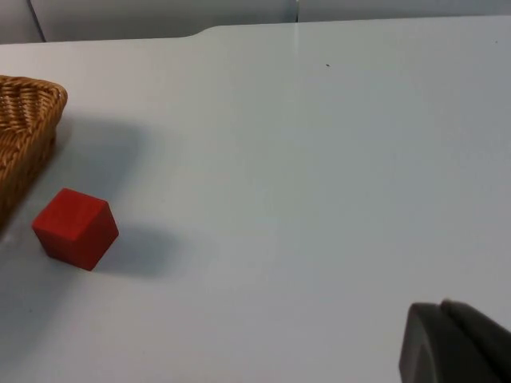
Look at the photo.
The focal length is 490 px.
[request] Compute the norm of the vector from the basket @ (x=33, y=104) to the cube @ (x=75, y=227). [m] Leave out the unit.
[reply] 0.227
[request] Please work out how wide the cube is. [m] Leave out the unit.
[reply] 0.067
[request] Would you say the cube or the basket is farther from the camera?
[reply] basket
